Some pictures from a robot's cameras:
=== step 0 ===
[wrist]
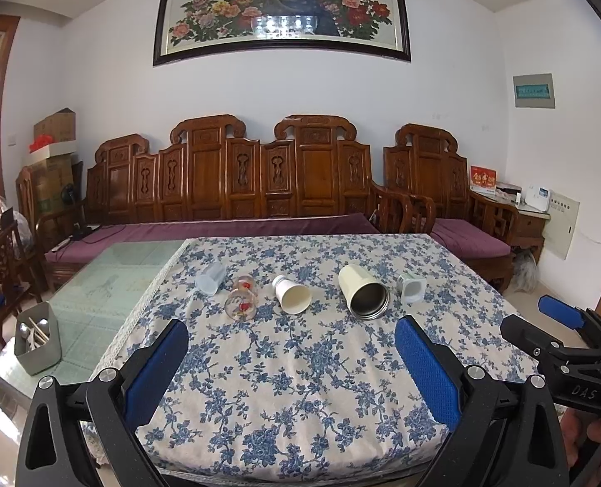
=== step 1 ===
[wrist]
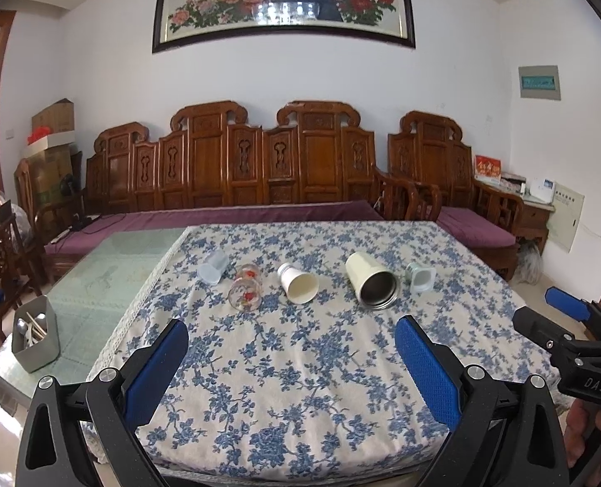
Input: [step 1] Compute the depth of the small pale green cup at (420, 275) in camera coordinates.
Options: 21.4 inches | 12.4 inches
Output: 21.4 inches
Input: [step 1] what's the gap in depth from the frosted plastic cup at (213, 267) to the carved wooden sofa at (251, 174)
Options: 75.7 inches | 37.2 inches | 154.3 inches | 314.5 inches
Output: 37.2 inches
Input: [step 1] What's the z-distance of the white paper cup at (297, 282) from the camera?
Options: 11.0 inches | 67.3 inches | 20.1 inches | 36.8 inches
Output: 20.1 inches
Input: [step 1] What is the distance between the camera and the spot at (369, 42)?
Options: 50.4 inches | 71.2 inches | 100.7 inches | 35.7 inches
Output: 50.4 inches
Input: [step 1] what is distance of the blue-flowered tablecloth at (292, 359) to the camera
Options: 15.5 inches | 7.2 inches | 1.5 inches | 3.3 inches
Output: 15.5 inches
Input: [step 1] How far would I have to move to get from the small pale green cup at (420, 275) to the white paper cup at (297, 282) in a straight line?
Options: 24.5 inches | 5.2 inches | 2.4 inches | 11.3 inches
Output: 11.3 inches
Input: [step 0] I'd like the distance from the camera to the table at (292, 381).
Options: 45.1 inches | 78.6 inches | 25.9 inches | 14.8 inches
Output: 14.8 inches
